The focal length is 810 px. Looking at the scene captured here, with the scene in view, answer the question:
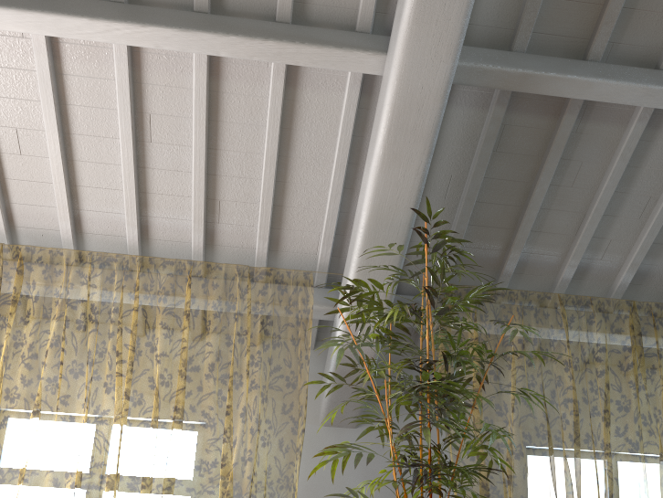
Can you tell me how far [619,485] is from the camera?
33.1ft

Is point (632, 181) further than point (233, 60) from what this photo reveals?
Yes

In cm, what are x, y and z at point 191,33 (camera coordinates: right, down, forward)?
(-71, -109, 413)

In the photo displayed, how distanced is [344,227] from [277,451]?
7.22 metres

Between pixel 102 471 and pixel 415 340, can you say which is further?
pixel 102 471

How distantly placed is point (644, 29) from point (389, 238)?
1.80 m

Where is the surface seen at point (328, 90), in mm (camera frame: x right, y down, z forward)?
(-17, -911, 4666)

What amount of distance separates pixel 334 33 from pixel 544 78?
1.14 metres

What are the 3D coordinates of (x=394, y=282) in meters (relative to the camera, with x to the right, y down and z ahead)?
(0.39, 0.21, 4.95)

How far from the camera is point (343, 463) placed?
13.3 ft

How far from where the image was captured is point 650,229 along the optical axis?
5.33m

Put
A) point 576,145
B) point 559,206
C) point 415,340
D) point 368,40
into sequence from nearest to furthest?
point 368,40 < point 576,145 < point 559,206 < point 415,340

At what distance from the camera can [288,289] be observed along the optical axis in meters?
12.5

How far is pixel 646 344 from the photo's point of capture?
34.6 feet

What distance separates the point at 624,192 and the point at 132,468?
9443mm

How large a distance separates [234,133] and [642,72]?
235 cm

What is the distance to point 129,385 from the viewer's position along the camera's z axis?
19.0m

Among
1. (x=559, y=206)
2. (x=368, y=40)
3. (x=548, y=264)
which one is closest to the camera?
(x=368, y=40)

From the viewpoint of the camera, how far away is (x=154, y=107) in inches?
187

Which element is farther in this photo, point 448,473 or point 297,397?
point 297,397

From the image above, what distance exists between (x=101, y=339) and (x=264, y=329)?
2962 millimetres

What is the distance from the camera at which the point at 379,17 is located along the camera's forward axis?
4.35m

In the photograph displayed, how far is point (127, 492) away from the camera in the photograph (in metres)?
12.2
